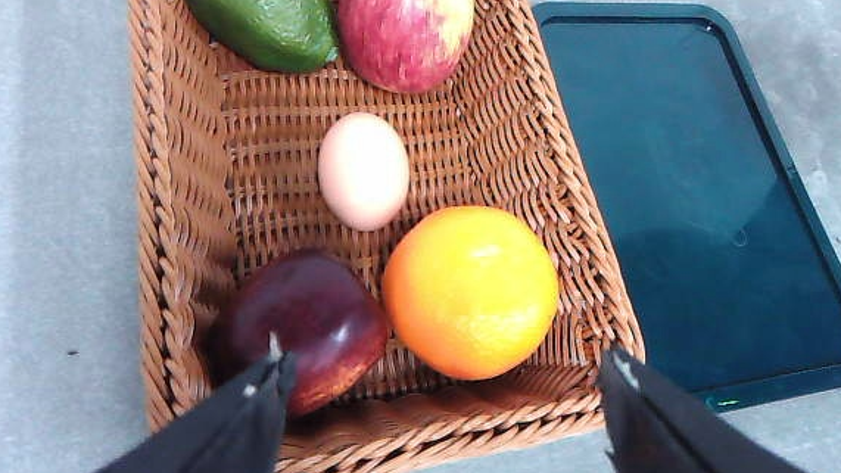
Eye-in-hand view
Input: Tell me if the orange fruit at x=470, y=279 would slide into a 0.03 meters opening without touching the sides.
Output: No
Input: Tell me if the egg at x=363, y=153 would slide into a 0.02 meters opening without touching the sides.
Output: No
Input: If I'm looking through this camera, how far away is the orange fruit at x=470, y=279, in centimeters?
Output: 27.2 centimeters
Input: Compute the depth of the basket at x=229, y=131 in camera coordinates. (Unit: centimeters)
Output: 34.1 centimeters
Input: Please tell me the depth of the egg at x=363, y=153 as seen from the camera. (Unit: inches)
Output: 12.2 inches
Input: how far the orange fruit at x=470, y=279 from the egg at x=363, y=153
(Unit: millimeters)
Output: 82 millimeters
